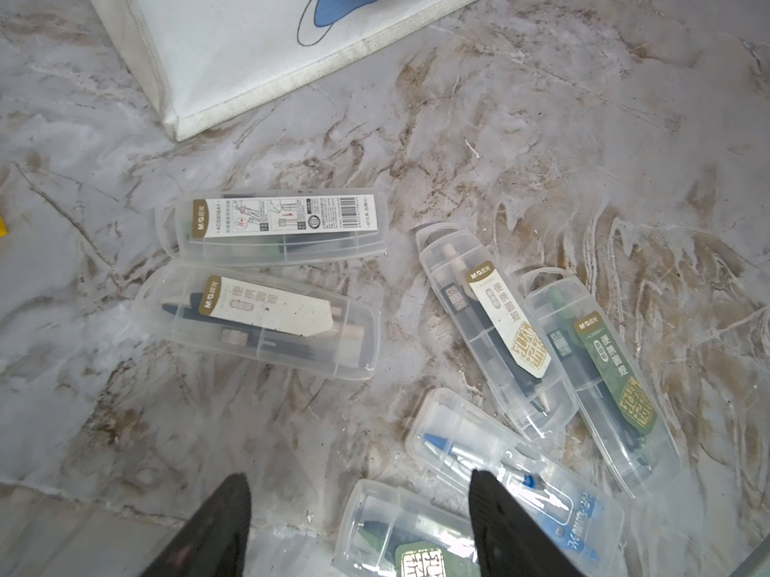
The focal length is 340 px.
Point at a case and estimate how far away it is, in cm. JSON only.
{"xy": [458, 440], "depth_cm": 19.4}
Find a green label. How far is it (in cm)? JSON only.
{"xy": [603, 347], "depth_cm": 21.5}
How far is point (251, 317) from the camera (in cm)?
19.1
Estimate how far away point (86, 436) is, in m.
0.179
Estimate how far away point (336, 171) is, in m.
0.243
